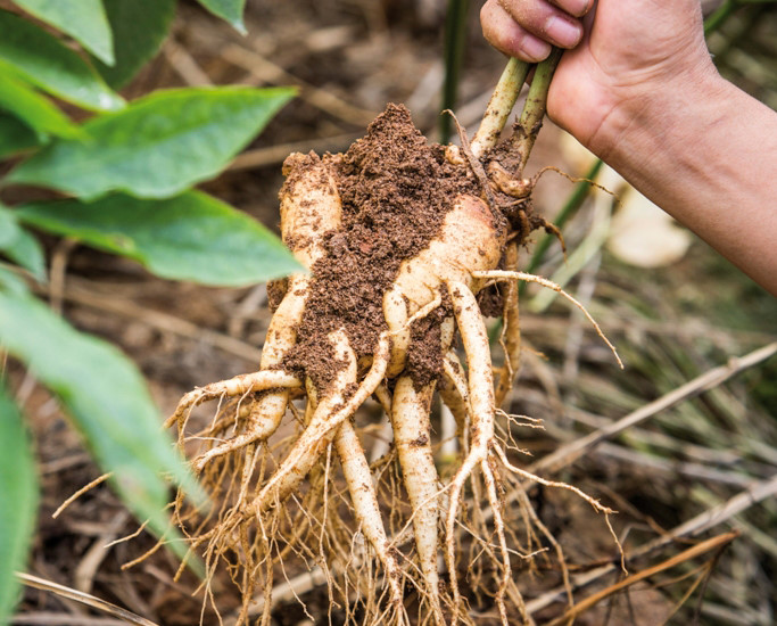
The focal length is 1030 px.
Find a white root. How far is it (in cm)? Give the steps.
Position in the image: (281, 334)
Opposite edges: (201, 470), (324, 163)
Size in pixels = sqrt((324 - 201)^2 + (470 - 163)^2) = 331 px
Physical size: about 15.4 cm
Distance from the camera = focal length * physical size / size in pixels = 1030 * 15.4 / 331 = 47.9 cm
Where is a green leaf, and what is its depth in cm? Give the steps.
Position in the image: (156, 143)
Opposite edges: (8, 180), (292, 93)
Size in pixels = sqrt((292 - 8)^2 + (180 - 93)^2) = 297 px
Physical size: about 9.2 cm
Distance from the camera = focal length * physical size / size in pixels = 1030 * 9.2 / 297 = 31.9 cm
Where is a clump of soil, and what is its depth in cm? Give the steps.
Position in the image: (378, 239)
Opposite edges: (323, 385), (410, 116)
Size in pixels = sqrt((410 - 323)^2 + (385 - 116)^2) = 283 px
Physical size: about 13.1 cm
Distance from the camera = focal length * physical size / size in pixels = 1030 * 13.1 / 283 = 47.7 cm
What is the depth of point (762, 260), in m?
0.50
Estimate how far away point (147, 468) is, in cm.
28.5
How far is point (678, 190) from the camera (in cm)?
51.8
